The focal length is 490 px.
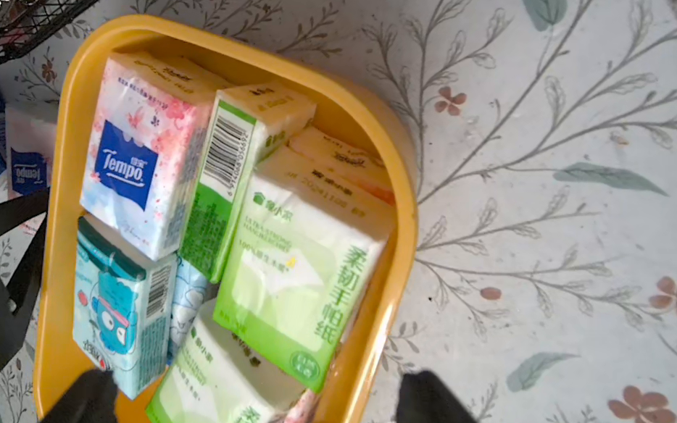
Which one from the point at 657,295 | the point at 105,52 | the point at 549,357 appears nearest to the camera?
the point at 105,52

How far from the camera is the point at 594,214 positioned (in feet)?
0.707

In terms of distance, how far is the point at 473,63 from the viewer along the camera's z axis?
0.210m

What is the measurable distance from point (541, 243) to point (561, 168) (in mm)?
31

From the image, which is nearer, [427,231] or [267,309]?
[267,309]

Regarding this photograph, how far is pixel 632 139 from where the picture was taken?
0.665 ft

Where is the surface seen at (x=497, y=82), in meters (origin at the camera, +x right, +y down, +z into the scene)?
(0.065, -0.052, 0.210)

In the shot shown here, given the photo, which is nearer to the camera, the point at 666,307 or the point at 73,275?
the point at 666,307

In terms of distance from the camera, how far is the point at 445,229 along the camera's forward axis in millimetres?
237

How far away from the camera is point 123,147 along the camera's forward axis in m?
0.206

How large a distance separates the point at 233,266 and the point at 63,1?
20.1 centimetres

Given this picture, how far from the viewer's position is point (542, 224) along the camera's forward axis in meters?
0.223

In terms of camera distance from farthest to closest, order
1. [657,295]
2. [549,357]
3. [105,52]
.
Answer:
[549,357] → [657,295] → [105,52]

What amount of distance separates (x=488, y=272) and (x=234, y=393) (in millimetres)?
122

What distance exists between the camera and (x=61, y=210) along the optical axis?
22.3cm

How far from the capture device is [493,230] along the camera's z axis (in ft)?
0.757

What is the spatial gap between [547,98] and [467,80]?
31mm

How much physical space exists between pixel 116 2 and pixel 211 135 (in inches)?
5.27

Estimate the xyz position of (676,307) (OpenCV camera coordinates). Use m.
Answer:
(0.125, 0.030, 0.217)

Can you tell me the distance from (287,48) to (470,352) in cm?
15.9

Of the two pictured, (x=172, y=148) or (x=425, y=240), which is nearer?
(x=172, y=148)

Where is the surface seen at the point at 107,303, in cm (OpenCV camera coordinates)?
(-11.1, 4.0, 23.0)

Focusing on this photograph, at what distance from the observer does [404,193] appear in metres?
0.164
